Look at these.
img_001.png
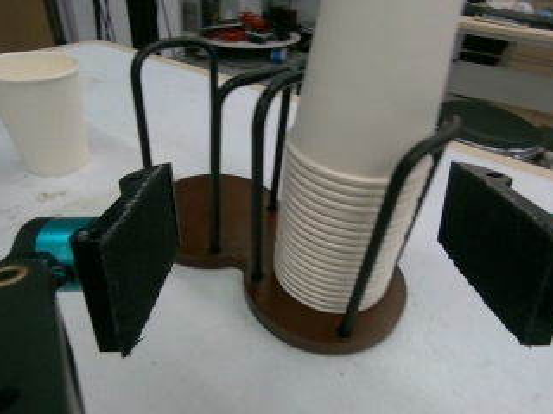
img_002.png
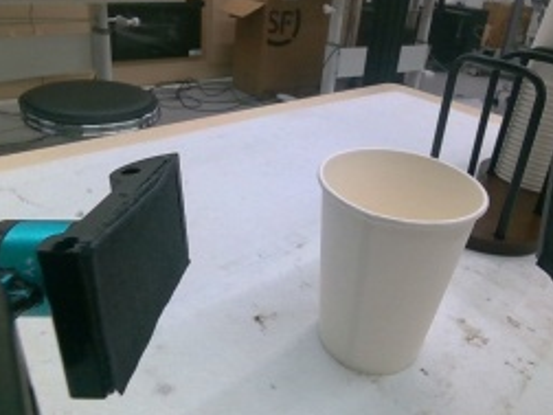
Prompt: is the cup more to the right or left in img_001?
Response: left

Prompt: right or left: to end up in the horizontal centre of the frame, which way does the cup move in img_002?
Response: left

